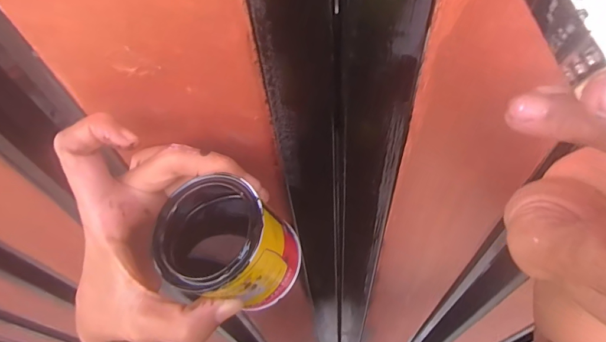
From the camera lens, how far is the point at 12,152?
0.795 feet

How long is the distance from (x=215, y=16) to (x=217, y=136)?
8.3 cm

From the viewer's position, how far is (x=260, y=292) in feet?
0.642

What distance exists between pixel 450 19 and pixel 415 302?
0.418 m

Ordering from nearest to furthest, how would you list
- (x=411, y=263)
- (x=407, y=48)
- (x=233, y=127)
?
(x=407, y=48)
(x=233, y=127)
(x=411, y=263)

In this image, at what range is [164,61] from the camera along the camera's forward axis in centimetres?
17.7

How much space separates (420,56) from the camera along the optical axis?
173 mm

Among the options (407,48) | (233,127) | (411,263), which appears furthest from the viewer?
(411,263)

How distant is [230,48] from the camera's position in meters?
0.171

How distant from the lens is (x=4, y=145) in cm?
23.7

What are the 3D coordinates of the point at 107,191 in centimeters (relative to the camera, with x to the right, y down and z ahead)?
(-9.8, 1.0, 19.5)

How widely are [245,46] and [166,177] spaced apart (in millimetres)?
80

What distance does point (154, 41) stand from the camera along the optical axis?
167 mm

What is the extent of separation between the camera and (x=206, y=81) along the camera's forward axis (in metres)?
0.188

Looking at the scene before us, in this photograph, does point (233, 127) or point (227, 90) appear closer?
point (227, 90)

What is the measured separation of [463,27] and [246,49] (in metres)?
0.092

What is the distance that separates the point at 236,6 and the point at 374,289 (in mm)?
374

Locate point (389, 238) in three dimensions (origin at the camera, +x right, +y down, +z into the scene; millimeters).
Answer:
(74, 58, 331)

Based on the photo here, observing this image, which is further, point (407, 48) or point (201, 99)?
point (201, 99)

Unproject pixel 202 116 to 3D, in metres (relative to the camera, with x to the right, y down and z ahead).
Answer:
(-0.054, -0.029, 0.210)

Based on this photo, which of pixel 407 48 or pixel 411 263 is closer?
pixel 407 48

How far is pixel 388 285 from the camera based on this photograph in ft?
1.452

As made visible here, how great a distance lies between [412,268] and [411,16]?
0.997 feet
